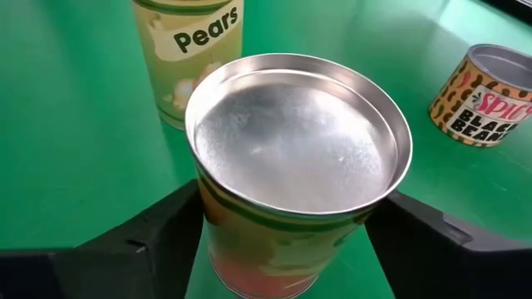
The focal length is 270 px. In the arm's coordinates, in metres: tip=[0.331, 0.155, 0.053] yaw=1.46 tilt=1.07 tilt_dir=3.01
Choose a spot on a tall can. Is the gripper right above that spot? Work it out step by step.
Tall can: at (298, 173)
Where the gripper would land: (290, 195)
Gap right in the picture ≈ 0.000 m
Gap up in the picture ≈ -0.008 m, after correcting for the viewing angle (in raw pixels, the point is above the landing spot)
Picture right, in the arm's axes = (cos(yaw), sin(yaw)) = (cos(1.46), sin(1.46)) = (0.111, 0.994)
Picture up, in the arm's axes = (-sin(yaw), cos(yaw)) = (-0.994, 0.111)
Move = gap right × picture right + gap up × picture up = 0.000 × (0.111, 0.994) + (-0.008) × (-0.994, 0.111) = (0.008, -0.001) m
Target = tip + move = (0.331, 0.155) + (0.008, -0.001) = (0.339, 0.154) m
Distance to move = √(0.008² + (-0.001)²) = 0.008 m
Lined up (within 0.02 m)? 0.008 < 0.02, so yes
